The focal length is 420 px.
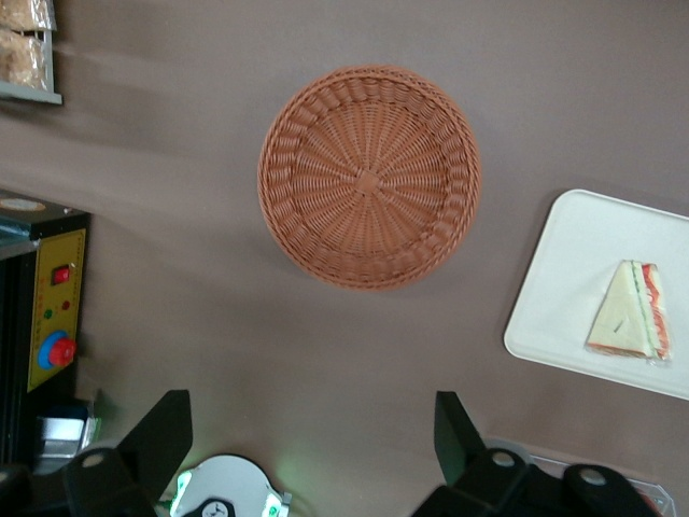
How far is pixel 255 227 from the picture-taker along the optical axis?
62.8 centimetres

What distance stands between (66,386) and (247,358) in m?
0.307

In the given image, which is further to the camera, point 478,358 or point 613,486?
point 478,358

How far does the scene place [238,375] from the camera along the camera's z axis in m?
0.690

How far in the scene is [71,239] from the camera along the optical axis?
600 mm

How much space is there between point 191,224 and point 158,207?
0.178 feet

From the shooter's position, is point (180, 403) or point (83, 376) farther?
point (83, 376)

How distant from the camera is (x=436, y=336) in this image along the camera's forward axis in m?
0.655

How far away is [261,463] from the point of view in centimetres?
73.0

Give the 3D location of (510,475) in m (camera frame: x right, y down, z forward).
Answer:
(0.039, 0.050, 0.098)

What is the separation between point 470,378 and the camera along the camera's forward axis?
669 mm

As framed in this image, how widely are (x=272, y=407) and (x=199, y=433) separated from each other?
143mm

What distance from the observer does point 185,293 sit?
660 millimetres

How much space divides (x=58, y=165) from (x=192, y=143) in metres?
0.210

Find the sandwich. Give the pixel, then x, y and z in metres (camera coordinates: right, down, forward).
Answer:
(627,315), at (0.396, 0.072, 0.588)

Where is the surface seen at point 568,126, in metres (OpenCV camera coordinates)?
(0.304, -0.189, 0.569)

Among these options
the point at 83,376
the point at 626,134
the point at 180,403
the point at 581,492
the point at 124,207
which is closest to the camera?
the point at 581,492

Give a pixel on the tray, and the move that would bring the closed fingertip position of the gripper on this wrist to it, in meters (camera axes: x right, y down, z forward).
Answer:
(571, 280), offset (0.345, -0.028, 0.456)

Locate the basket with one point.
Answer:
(368, 178)

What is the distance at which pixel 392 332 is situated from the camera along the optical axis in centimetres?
65.7
